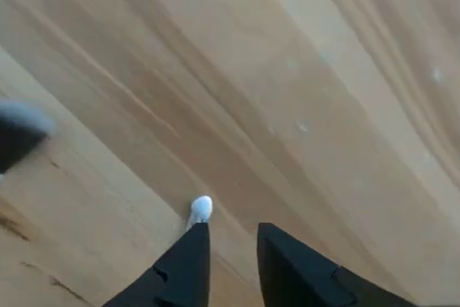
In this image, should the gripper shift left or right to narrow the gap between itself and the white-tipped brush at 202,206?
Left

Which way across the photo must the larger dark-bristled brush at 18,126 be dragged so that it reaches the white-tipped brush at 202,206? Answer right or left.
Right

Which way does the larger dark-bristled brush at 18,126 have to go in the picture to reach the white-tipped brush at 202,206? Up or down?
Down

